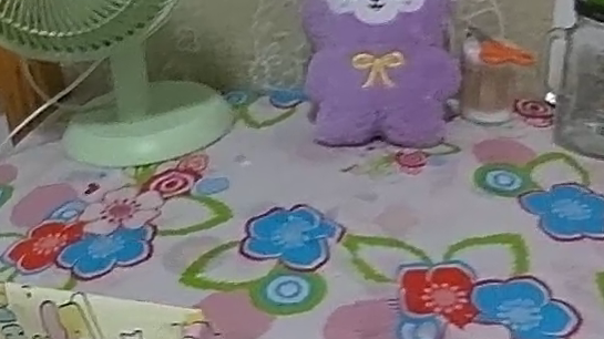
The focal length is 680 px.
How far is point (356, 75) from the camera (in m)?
0.58
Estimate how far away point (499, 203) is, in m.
0.51
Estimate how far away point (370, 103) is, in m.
0.58
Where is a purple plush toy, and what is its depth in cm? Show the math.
Pixel: (386, 72)
Edge pixels: (310, 39), (444, 33)
Size in pixels = sqrt((444 - 310)^2 + (39 - 33)^2) = 134 px
Physical size: about 12.2 cm
Distance from the camera = focal length * physical size / size in pixels = 680 * 12.2 / 134 = 61.9 cm
